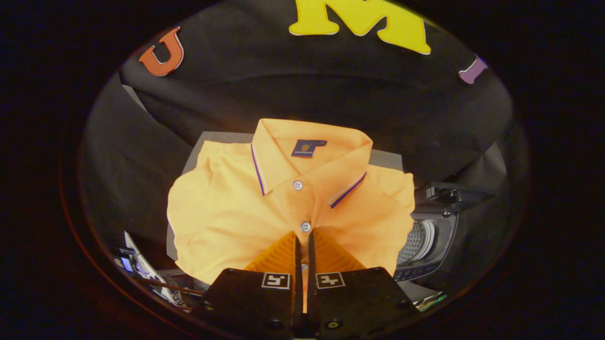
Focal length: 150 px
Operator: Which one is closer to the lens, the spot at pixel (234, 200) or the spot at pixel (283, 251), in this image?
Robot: spot at pixel (283, 251)
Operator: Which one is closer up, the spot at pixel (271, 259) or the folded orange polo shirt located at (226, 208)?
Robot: spot at pixel (271, 259)
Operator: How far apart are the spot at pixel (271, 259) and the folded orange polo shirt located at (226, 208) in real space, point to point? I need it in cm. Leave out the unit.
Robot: 11.1
